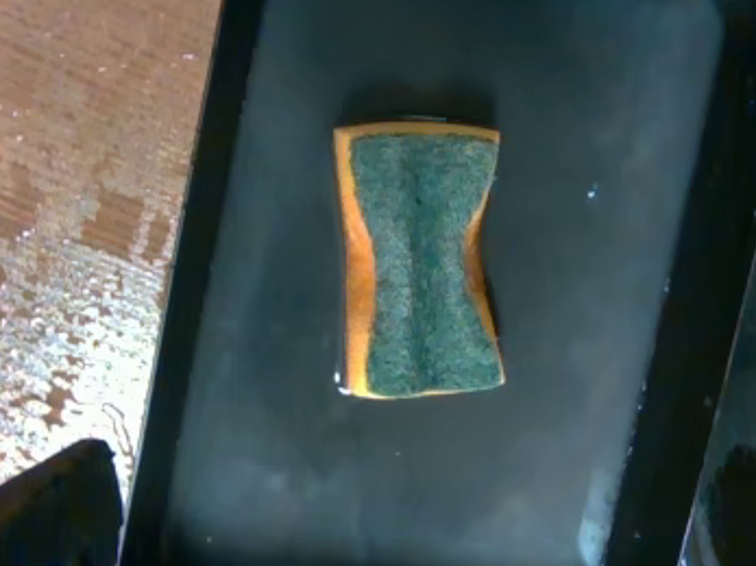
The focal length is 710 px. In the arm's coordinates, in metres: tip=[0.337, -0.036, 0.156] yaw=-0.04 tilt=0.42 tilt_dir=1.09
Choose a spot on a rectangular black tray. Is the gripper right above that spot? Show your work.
Rectangular black tray: pixel (630, 166)
Spot straight below the gripper: (328, 290)
Gap right in the picture ≈ 0.114 m
Gap up in the picture ≈ 0.047 m
Picture right, in the arm's axes = (cos(yaw), sin(yaw)) = (cos(-0.04), sin(-0.04)) = (0.999, -0.040)
Picture up, in the arm's axes = (-sin(yaw), cos(yaw)) = (0.040, 0.999)
Move = gap right × picture right + gap up × picture up = 0.114 × (0.999, -0.040) + 0.047 × (0.040, 0.999) = (0.116, 0.042) m
Target = tip + move = (0.337, -0.036) + (0.116, 0.042) = (0.453, 0.006) m
Distance to move = √(0.116² + 0.042²) = 0.123 m
Lined up (within 0.02 m)? 0.123 ≥ 0.02, so no
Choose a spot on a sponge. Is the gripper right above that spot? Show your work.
Sponge: pixel (417, 264)
Spot straight below the gripper: (328, 290)
Gap right in the picture ≈ 0.026 m
Gap up in the picture ≈ 0.013 m
Picture right, in the arm's axes = (cos(yaw), sin(yaw)) = (cos(-0.04), sin(-0.04)) = (0.999, -0.040)
Picture up, in the arm's axes = (-sin(yaw), cos(yaw)) = (0.040, 0.999)
Move = gap right × picture right + gap up × picture up = 0.026 × (0.999, -0.040) + 0.013 × (0.040, 0.999) = (0.026, 0.012) m
Target = tip + move = (0.337, -0.036) + (0.026, 0.012) = (0.363, -0.024) m
Distance to move = √(0.026² + 0.012²) = 0.029 m
Lined up (within 0.02 m)? 0.029 ≥ 0.02, so no
